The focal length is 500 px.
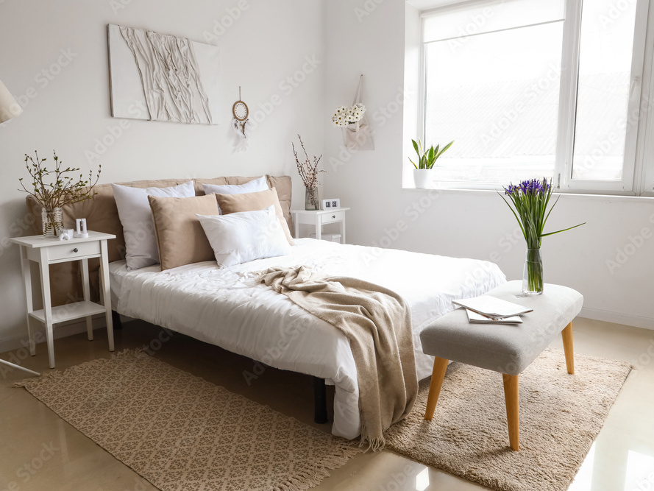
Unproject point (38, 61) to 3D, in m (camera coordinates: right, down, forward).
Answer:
(-1.76, -1.12, 3.03)

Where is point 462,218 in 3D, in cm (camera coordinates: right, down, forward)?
(114, -23, 425)

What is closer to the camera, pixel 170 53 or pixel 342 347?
pixel 342 347

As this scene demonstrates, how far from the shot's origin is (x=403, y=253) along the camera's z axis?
11.3 feet

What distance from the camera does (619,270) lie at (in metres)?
3.53

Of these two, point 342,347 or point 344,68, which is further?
point 344,68

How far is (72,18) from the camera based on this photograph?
315cm

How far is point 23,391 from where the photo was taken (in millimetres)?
2536

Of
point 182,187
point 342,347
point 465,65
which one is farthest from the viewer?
point 465,65

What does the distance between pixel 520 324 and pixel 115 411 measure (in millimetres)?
1857

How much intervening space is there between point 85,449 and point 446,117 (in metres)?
3.81

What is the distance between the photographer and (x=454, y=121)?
4491 mm

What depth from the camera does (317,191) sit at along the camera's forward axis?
15.1 ft

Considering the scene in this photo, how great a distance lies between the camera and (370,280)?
266 cm

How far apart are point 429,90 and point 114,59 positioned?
2.70 metres

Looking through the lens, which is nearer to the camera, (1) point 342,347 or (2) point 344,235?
(1) point 342,347

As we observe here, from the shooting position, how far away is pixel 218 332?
2.47 m

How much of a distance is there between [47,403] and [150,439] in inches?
27.3

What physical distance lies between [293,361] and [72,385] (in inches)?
50.6

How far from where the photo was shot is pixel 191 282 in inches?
111

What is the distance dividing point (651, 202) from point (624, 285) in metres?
0.59

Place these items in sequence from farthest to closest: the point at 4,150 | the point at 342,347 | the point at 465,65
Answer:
1. the point at 465,65
2. the point at 4,150
3. the point at 342,347

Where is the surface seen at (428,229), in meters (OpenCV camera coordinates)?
(0.90, -0.14, 4.47)
